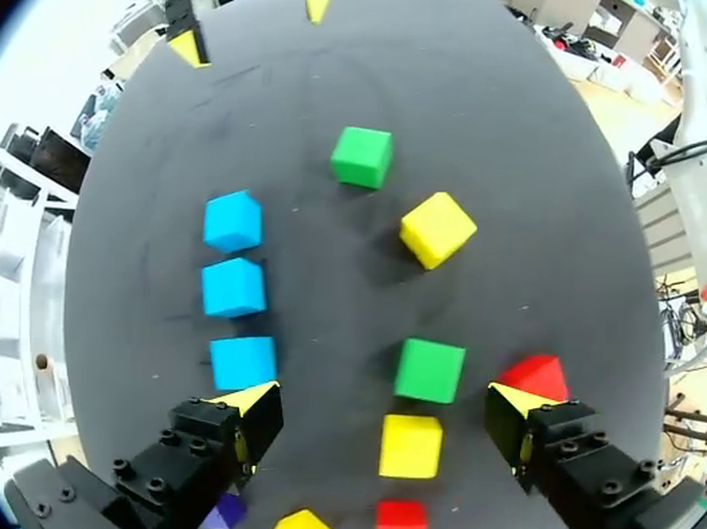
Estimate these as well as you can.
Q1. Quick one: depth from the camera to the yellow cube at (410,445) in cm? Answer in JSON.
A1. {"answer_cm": 12.6}

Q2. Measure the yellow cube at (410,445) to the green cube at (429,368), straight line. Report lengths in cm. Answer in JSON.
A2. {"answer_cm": 4.4}

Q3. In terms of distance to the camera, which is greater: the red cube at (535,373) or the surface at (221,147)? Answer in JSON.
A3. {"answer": "surface at (221,147)"}

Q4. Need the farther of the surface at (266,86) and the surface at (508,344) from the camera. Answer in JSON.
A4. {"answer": "surface at (266,86)"}

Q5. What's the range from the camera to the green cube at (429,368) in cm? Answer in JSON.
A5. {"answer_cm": 13.5}

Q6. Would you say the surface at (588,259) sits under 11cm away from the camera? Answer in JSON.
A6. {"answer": false}

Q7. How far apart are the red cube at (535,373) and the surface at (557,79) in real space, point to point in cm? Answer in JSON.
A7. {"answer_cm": 31.4}

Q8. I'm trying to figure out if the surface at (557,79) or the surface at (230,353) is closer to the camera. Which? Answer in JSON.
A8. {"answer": "surface at (230,353)"}

